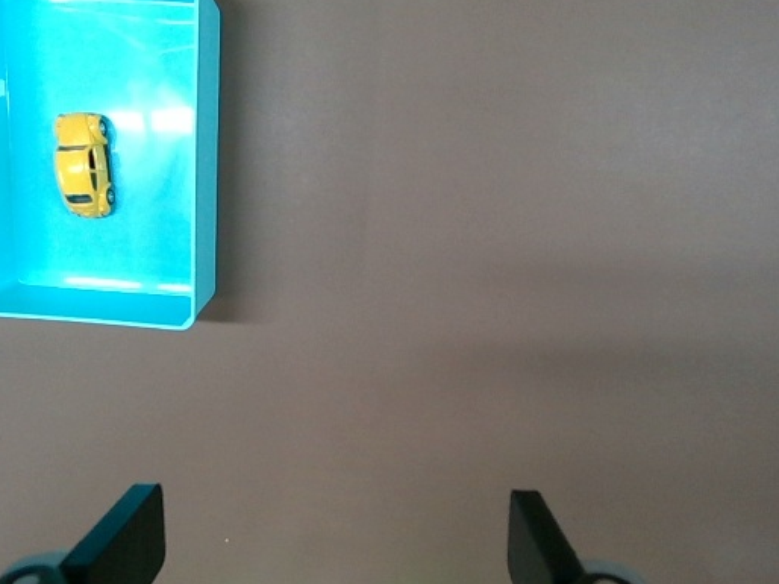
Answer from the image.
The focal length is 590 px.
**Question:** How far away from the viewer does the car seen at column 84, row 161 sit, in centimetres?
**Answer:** 58.7

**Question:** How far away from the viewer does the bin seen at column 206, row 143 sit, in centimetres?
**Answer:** 56.9

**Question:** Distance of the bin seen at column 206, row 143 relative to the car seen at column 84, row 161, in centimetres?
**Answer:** 13.1

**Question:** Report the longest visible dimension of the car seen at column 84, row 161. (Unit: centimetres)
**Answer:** 10.5

